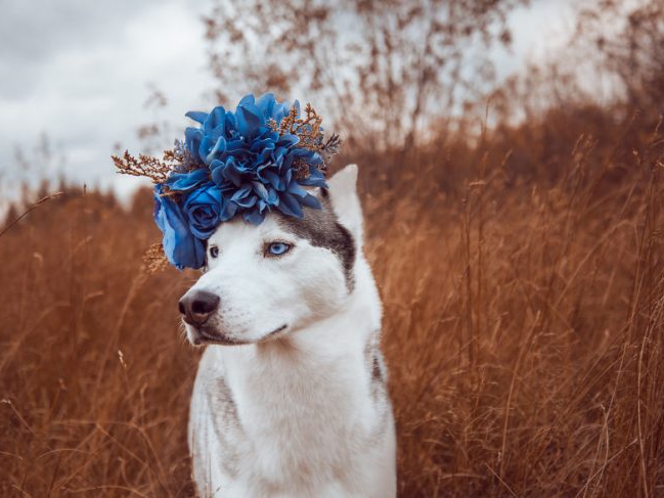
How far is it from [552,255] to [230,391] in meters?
2.20

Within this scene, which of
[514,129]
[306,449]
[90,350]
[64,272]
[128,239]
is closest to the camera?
[306,449]

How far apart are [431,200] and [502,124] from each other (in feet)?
12.7

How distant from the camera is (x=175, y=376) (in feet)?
12.9

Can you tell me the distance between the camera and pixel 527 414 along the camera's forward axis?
9.01 feet

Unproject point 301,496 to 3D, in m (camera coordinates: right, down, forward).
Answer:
(-0.11, 0.92, 2.07)

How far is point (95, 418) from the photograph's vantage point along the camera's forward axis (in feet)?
10.3

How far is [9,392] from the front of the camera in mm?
3209

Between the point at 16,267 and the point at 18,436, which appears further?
the point at 16,267

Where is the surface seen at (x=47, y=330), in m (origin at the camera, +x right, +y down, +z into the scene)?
(-2.10, 0.60, 4.08)

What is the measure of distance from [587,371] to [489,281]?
3.20ft

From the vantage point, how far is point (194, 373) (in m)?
3.84

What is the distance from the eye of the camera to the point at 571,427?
2640 millimetres

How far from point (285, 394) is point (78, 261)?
378 centimetres

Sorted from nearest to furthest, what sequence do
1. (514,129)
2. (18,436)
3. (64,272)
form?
(18,436)
(64,272)
(514,129)

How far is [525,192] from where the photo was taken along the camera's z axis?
5.99 m

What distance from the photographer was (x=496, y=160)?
7746mm

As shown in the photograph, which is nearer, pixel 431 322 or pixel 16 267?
pixel 431 322

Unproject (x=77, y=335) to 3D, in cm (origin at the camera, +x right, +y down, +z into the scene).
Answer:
(-162, 55, 350)

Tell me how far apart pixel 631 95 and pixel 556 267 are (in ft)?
19.2

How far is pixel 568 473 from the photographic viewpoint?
7.79 feet

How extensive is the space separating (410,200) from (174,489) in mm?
3735

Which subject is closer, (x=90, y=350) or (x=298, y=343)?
(x=298, y=343)
